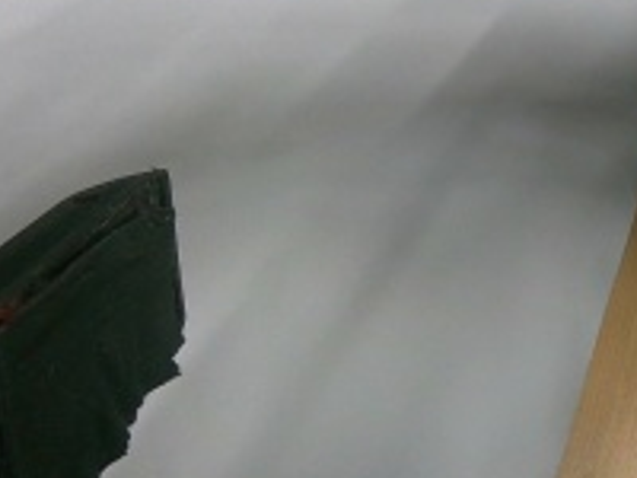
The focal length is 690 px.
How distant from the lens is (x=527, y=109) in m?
0.252

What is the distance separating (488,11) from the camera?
0.301m

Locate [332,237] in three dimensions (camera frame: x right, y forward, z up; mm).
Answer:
(5, 216, 1)

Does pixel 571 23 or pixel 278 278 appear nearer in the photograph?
pixel 278 278

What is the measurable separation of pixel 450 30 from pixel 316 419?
187 mm

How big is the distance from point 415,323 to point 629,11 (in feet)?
0.665

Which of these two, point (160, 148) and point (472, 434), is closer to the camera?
point (472, 434)

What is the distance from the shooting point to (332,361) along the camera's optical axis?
187 millimetres

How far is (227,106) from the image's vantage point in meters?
0.264

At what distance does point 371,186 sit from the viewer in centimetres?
23.0

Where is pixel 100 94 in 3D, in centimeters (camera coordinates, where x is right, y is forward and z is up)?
(-8.1, 27.4, 5.5)

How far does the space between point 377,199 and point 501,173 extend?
0.144 feet

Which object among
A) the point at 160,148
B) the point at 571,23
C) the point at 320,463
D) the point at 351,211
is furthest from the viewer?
the point at 571,23

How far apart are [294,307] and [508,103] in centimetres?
11.9

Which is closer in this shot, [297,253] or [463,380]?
[463,380]

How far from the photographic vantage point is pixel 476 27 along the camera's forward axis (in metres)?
0.294

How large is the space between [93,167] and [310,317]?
0.099m

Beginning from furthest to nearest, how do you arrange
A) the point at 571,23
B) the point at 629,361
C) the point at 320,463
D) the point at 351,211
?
the point at 571,23, the point at 351,211, the point at 629,361, the point at 320,463

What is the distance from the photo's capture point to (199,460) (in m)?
0.172

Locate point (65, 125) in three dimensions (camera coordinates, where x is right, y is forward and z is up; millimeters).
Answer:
(-89, 262, 41)

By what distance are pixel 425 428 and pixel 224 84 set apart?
160mm

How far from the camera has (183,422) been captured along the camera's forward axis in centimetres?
17.9

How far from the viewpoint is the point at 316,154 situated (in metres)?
0.242
